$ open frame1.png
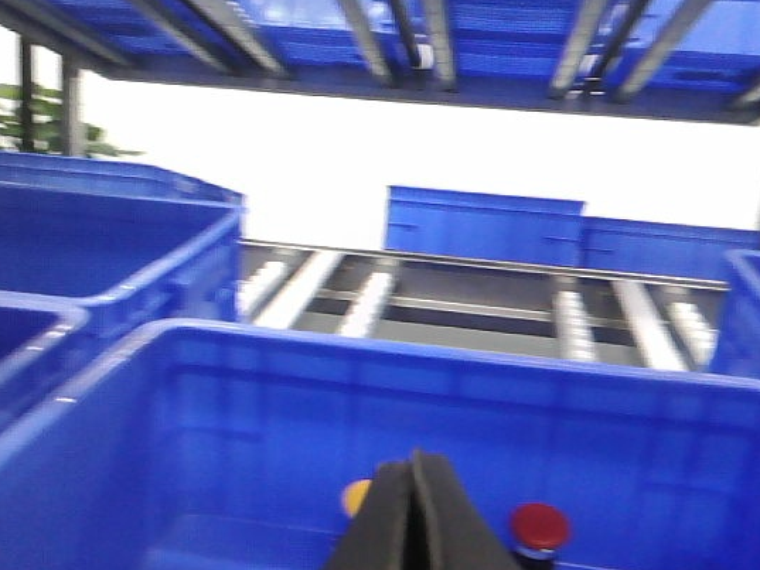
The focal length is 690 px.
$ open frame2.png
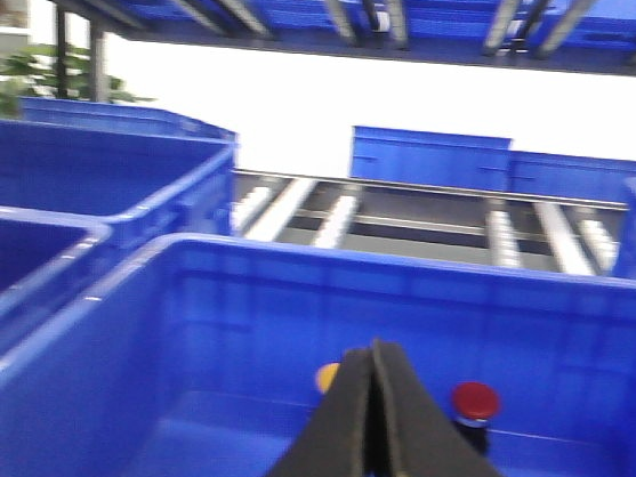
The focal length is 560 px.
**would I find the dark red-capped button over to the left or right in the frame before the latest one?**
Right

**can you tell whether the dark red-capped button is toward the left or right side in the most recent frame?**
Right

